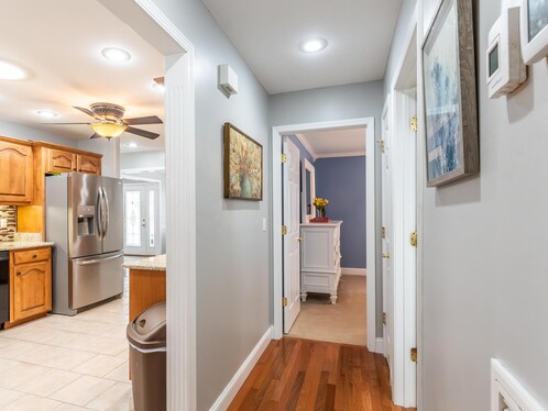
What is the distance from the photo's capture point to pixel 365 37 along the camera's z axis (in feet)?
7.51

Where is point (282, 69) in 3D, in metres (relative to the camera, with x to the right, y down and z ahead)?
(0.06, -1.12, 2.71)

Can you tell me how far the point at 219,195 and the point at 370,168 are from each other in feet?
5.25

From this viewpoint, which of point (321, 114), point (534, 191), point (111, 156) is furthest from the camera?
point (111, 156)

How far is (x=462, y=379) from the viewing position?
37.2 inches

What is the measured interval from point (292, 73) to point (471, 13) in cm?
206

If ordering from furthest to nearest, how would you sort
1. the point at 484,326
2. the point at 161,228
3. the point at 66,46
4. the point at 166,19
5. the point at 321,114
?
the point at 161,228 > the point at 321,114 > the point at 66,46 > the point at 166,19 > the point at 484,326

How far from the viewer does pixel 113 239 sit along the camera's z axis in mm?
4518

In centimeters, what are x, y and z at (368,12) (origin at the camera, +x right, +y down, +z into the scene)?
(56, -116, 202)

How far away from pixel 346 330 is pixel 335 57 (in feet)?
8.68

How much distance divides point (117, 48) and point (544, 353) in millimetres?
2899

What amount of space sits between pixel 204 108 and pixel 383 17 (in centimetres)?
125

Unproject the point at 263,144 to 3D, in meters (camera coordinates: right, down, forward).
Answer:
(-0.11, -0.58, 3.07)

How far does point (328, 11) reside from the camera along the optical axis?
6.51 feet

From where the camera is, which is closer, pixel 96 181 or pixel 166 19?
pixel 166 19

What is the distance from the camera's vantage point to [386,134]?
2590 millimetres

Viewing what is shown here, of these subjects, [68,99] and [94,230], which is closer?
[68,99]

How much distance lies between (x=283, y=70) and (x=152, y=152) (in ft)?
14.7

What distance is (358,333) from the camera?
3.37 meters

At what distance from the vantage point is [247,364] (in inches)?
95.7

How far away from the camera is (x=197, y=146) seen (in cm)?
173

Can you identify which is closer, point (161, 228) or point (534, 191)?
point (534, 191)

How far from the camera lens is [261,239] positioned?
2.90 m
